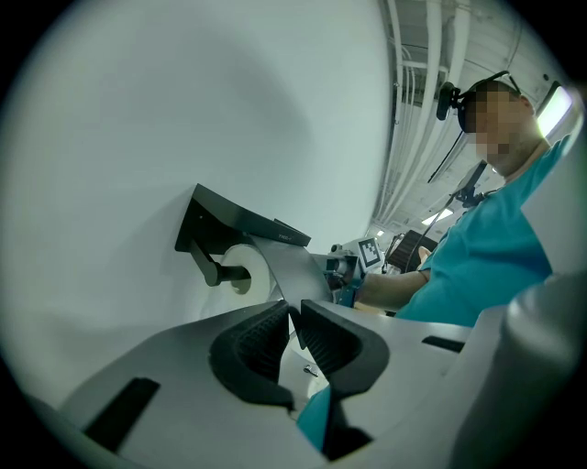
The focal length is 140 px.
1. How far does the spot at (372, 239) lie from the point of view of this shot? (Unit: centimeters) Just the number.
27
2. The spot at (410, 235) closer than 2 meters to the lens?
No.
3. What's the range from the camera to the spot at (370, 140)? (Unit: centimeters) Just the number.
73
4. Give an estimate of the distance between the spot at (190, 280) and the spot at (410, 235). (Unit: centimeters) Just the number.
525
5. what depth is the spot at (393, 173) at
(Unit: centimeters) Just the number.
191
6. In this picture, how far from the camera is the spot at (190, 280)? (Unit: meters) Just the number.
0.20
